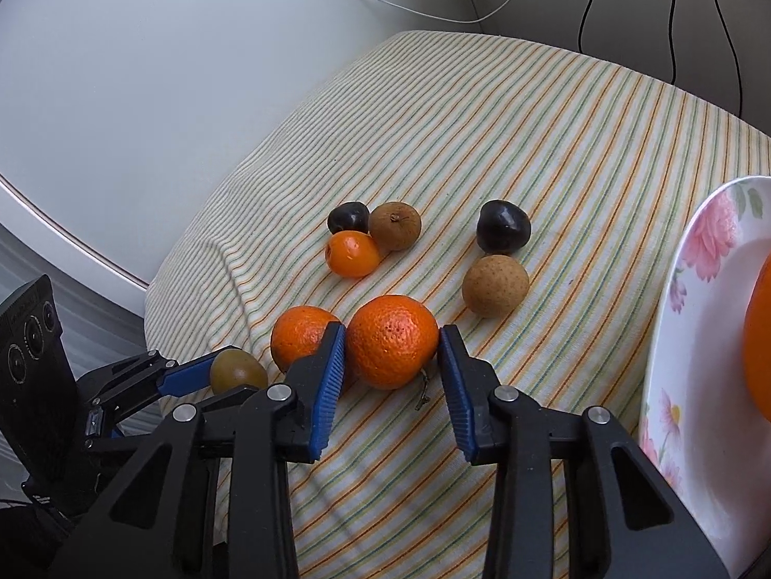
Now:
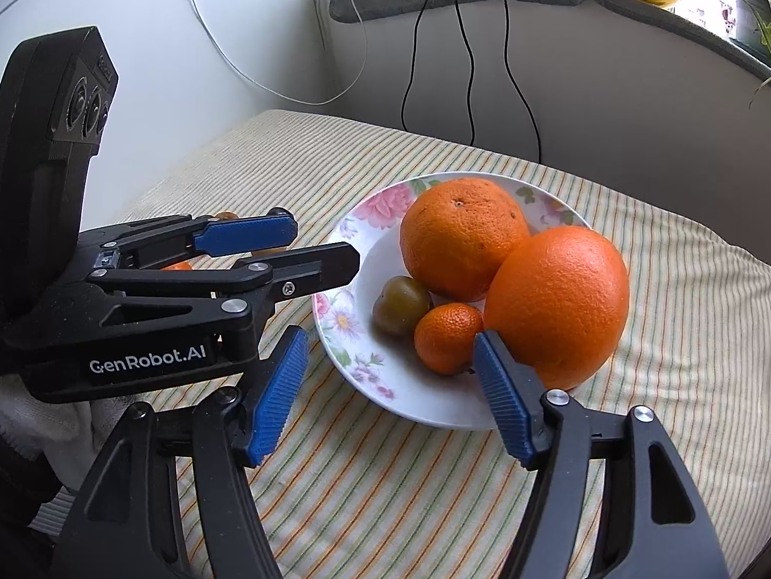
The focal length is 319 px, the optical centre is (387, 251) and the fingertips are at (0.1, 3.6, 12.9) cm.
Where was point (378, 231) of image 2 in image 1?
[705, 287]
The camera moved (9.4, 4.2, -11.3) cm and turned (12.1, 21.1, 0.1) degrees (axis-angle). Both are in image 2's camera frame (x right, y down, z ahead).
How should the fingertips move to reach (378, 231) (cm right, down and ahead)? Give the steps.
Same point in image 1: (705, 287)
Lens distortion: too large to triangulate
Depth: about 21.6 cm
Right of the camera = (x - centre x) * depth / focal length = (378 - 387) * 21.6 / 319 = -0.6 cm
Down from the camera = (y - centre y) * depth / focal length = (231 - 251) * 21.6 / 319 = -1.4 cm
From the fingertips = (right, down, depth) - fingertips = (-0.6, -1.4, 21.6) - (0.1, 3.6, 12.9) = (-0.7, -5.0, 8.7) cm
Between the fingers? no
